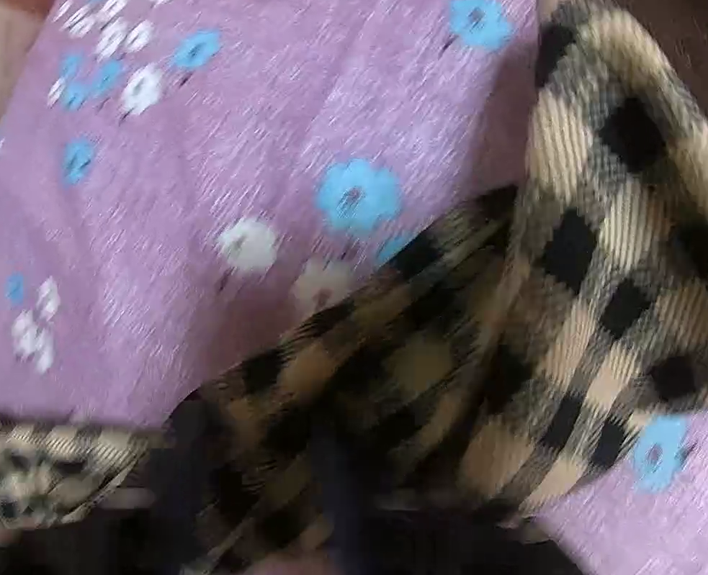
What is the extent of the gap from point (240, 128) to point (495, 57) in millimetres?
91

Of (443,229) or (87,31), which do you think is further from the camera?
(87,31)

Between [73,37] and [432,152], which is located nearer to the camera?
[432,152]

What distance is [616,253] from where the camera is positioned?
0.244ft

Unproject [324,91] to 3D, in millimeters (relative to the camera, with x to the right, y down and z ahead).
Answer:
(-7, -65, 137)

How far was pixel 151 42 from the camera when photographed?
16.8cm

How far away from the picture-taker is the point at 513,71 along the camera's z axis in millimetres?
117

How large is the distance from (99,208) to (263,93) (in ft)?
0.305

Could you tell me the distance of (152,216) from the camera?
160mm

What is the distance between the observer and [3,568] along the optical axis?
4.5cm

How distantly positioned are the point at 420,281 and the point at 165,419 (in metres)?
0.109

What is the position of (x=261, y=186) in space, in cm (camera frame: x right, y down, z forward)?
(-3.0, -3.4, 14.3)

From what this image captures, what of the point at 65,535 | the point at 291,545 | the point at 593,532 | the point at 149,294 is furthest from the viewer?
the point at 149,294

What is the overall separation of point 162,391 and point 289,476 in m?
0.067

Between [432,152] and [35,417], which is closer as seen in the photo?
[432,152]

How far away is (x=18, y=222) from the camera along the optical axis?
204 mm

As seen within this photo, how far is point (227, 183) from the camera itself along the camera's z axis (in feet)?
0.485

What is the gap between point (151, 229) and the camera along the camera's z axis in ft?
0.523

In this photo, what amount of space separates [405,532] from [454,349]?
0.045m

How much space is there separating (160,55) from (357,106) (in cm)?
10.3

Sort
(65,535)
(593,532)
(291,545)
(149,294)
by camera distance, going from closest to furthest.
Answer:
(65,535)
(593,532)
(291,545)
(149,294)

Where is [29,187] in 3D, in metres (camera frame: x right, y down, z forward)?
(-0.184, -0.061, 0.202)

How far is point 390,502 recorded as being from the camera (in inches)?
3.07
